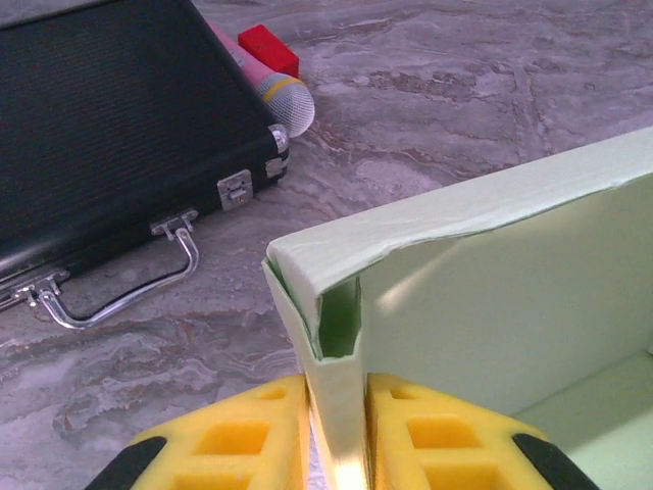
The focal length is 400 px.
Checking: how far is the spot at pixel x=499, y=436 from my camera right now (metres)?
Close to 0.062 metres.
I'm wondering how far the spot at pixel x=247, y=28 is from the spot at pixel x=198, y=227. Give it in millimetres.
My estimate is 247 millimetres.
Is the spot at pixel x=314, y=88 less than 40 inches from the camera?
yes
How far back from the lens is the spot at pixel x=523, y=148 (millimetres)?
404 millimetres or so.
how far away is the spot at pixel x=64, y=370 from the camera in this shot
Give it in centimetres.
It's 27.1 centimetres away.
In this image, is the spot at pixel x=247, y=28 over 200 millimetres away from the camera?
yes
